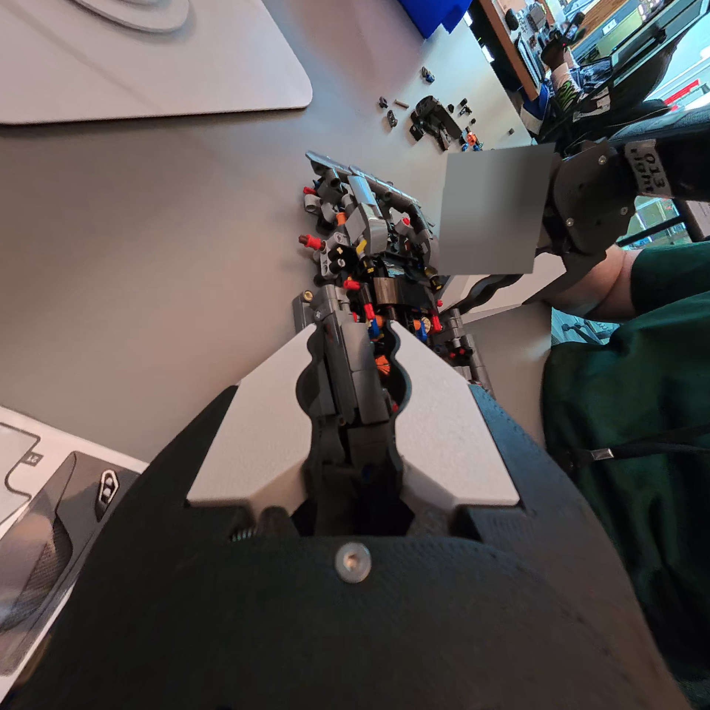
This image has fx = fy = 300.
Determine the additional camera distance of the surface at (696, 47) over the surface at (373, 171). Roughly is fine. 121 in.
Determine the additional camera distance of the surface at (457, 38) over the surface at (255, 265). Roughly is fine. 14 in.
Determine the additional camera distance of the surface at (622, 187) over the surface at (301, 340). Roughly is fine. 4 in.
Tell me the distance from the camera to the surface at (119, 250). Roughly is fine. 5 in.
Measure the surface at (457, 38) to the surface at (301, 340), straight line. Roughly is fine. 28 in.
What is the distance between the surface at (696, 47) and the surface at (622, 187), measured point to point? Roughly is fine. 230 in.
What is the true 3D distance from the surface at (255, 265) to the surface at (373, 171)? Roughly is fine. 6 in.
